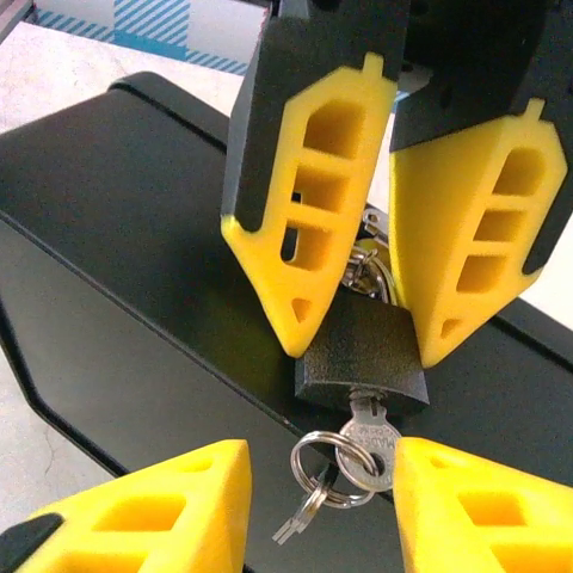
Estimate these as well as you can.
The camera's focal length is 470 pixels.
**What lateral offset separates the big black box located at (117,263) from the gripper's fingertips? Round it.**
left by 5 cm

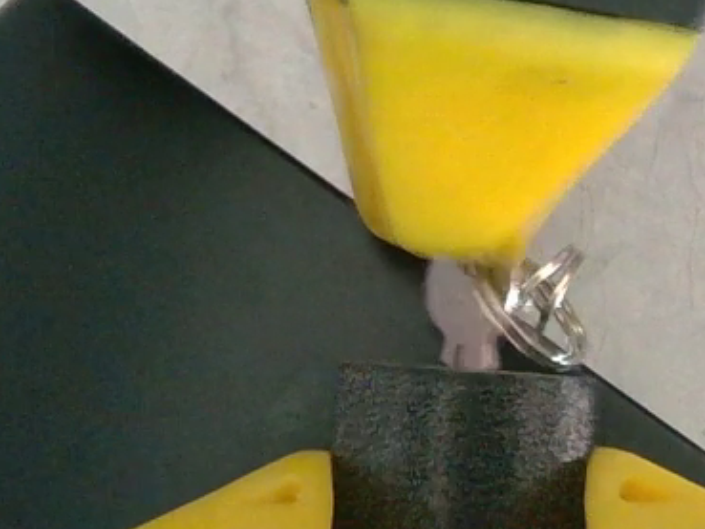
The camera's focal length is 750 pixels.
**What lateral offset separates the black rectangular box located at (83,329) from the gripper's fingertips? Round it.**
left by 5 cm

